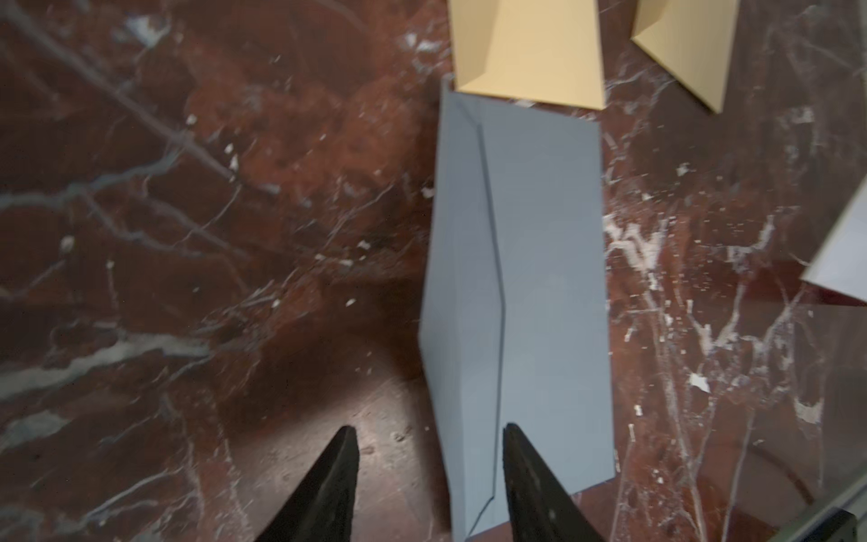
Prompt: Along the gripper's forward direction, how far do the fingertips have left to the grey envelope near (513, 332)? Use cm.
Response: 7.8 centimeters.

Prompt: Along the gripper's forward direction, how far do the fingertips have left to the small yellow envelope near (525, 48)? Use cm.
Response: 15.6 centimeters.

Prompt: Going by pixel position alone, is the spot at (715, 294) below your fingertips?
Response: No.

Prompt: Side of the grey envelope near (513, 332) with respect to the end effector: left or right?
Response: Right.

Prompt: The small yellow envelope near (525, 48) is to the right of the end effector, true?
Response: Yes.

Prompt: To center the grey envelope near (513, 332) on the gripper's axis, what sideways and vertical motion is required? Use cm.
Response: Right by 4.7 centimeters, down by 2.1 centimeters.

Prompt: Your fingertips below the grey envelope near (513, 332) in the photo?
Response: Yes.

